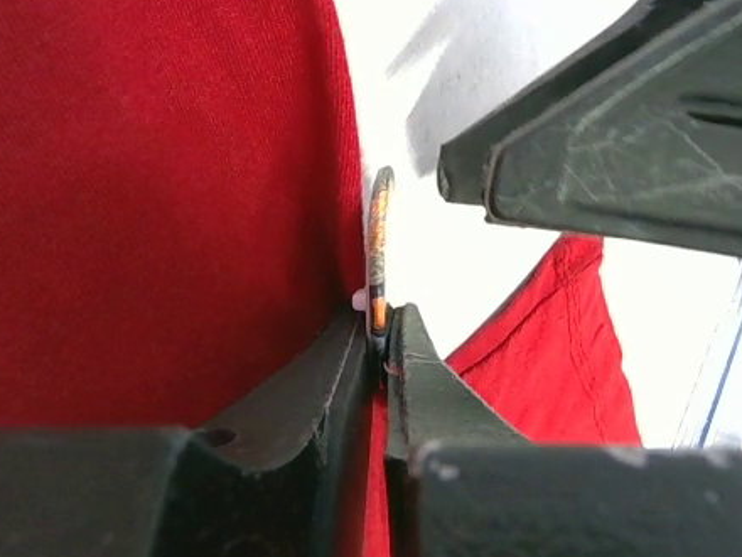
the fabric at <115, 196> lateral displacement: Left by 1.5 in
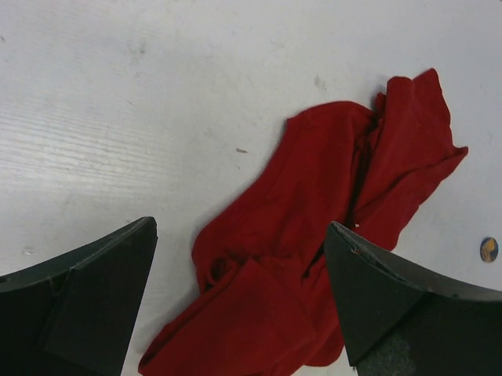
the fabric at <353, 164> lateral displacement: Right by 4.8 in
